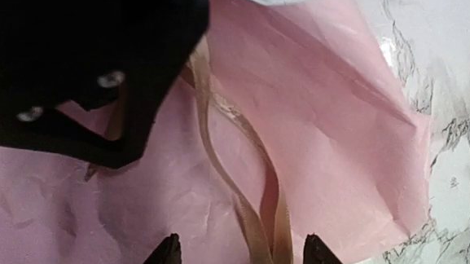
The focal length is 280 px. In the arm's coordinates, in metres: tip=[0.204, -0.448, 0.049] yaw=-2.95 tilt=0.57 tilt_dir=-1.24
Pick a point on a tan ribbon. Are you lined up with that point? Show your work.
Tan ribbon: pixel (272, 261)
Going straight down, the gripper lands at: (246, 229)
Offset right in the picture ≈ 0.012 m
Offset up in the picture ≈ -0.017 m
Picture right, in the arm's axes = (cos(yaw), sin(yaw)) = (cos(-2.95), sin(-2.95)) = (-0.982, -0.190)
Picture up, in the arm's axes = (-sin(yaw), cos(yaw)) = (0.190, -0.982)
Move = offset right * picture right + offset up * picture up = 0.012 * (-0.982, -0.190) + (-0.017) * (0.190, -0.982) = (-0.015, 0.014) m
New position = tip + move = (0.204, -0.448) + (-0.015, 0.014) = (0.189, -0.434) m
Distance to move = sqrt((-0.015)^2 + 0.014^2) = 0.021 m
Lined up (within 0.02 m)? 0.021 >= 0.02, so no
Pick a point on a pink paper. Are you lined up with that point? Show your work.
Pink paper: pixel (76, 226)
Going straight down, the gripper lands at: (246, 229)
Offset right in the picture ≈ -0.091 m
Offset up in the picture ≈ -0.006 m
Picture right, in the arm's axes = (cos(yaw), sin(yaw)) = (cos(-2.95), sin(-2.95)) = (-0.982, -0.190)
Picture up, in the arm's axes = (-sin(yaw), cos(yaw)) = (0.190, -0.982)
Move = offset right * picture right + offset up * picture up = -0.091 * (-0.982, -0.190) + (-0.006) * (0.190, -0.982) = (0.088, 0.023) m
New position = tip + move = (0.204, -0.448) + (0.088, 0.023) = (0.292, -0.425) m
Distance to move = sqrt(0.088^2 + 0.023^2) = 0.091 m
Lined up (within 0.02 m)? 0.091 >= 0.02, so no
